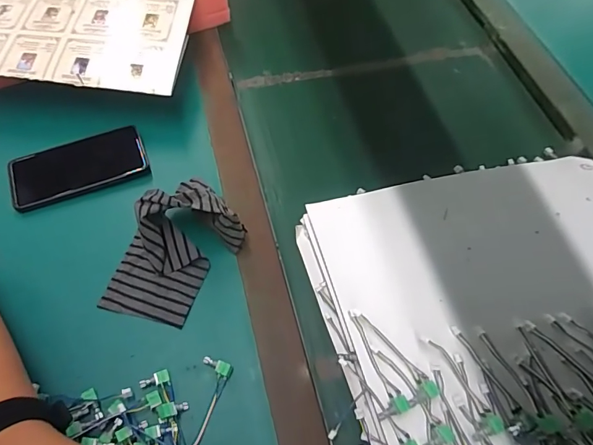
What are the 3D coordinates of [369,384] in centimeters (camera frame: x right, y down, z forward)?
(6.2, 14.2, 37.4)

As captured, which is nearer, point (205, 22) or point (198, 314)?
point (198, 314)

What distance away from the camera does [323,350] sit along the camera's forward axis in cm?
44.0

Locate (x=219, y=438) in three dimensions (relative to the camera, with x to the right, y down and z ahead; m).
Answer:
(-0.068, 0.192, 0.357)

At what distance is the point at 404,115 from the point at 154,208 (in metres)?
0.379

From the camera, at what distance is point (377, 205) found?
46.8 cm

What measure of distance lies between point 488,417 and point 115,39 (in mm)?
589

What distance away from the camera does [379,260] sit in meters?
0.440

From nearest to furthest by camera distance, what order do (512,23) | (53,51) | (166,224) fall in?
(166,224), (53,51), (512,23)

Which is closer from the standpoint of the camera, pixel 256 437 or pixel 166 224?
pixel 256 437

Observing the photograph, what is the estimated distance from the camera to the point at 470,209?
18.77 inches

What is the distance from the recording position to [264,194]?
52.9 centimetres

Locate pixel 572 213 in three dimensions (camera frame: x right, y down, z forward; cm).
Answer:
(28.6, -0.6, 50.2)

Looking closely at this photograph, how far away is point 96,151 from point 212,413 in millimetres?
345

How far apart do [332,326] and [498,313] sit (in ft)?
0.489

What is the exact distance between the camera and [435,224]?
463 millimetres

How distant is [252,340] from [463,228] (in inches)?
9.56

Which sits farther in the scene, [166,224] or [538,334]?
[166,224]

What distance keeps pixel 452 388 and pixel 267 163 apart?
0.334m

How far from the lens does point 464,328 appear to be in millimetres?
404

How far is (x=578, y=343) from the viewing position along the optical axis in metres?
0.411

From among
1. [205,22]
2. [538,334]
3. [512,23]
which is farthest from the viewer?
[512,23]

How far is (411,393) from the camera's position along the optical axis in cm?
36.9
